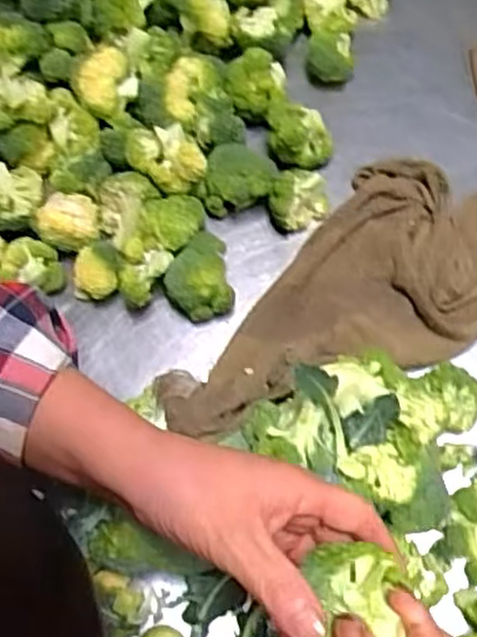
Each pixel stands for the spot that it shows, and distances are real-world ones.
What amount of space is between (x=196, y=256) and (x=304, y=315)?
94mm

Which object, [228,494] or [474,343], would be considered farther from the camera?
[474,343]

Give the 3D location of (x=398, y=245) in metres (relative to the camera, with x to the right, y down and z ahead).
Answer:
(0.124, -0.057, 0.554)

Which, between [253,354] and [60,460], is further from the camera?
[253,354]

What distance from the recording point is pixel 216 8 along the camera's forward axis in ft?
1.967

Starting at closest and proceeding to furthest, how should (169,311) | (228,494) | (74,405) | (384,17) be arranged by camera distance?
(228,494) < (74,405) < (169,311) < (384,17)

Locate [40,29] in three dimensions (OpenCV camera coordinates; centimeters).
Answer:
(-14.9, -21.9, 58.4)

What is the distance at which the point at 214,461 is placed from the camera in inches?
12.86

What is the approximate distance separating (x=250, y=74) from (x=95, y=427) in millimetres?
354

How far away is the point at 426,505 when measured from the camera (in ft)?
1.543

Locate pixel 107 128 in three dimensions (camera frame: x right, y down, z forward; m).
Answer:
(-0.098, -0.144, 0.575)

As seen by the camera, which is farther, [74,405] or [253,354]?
[253,354]

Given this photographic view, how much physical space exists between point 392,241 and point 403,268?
0.031 meters

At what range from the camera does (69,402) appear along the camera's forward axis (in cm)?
35.0

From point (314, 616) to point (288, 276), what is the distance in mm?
305

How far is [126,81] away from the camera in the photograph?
0.580 m

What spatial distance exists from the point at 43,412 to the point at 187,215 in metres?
0.236

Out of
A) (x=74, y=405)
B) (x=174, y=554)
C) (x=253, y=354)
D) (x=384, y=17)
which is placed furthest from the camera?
(x=384, y=17)

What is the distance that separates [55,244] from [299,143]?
0.205m

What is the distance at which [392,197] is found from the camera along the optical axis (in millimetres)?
580

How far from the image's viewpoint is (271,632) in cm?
48.6

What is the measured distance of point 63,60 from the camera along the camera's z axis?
0.590m

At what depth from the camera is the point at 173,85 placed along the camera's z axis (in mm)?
585
